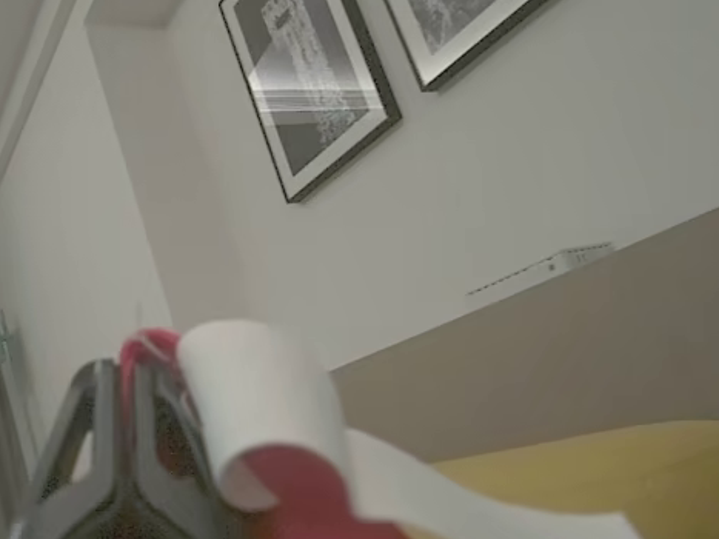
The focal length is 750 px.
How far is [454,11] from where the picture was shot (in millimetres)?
1576

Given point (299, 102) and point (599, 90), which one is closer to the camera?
point (599, 90)

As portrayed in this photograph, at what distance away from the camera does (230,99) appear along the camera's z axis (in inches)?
85.66

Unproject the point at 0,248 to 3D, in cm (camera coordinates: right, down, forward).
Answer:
(-158.5, -11.0, 316.0)

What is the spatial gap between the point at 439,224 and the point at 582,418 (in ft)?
1.997

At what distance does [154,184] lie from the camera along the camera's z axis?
7.016ft

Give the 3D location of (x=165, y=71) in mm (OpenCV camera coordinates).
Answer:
(-585, -618, 2316)

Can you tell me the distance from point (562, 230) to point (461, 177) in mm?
235

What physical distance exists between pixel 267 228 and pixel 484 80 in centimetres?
75.0

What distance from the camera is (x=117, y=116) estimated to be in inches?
84.62

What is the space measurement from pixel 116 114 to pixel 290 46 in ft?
1.917

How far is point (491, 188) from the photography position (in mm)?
1583

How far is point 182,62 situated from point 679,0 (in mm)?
1431

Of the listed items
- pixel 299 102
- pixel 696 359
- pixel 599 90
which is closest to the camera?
pixel 696 359

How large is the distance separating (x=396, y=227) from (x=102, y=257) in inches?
39.93

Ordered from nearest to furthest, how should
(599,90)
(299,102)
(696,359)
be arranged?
(696,359)
(599,90)
(299,102)

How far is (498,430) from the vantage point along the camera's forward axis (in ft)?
4.219

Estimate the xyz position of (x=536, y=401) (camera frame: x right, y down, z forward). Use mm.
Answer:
(250, 197, 1227)

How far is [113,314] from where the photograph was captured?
2288 mm

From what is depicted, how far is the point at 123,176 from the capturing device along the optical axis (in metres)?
2.124

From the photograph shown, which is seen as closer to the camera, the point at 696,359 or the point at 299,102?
the point at 696,359

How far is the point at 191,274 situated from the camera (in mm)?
2095
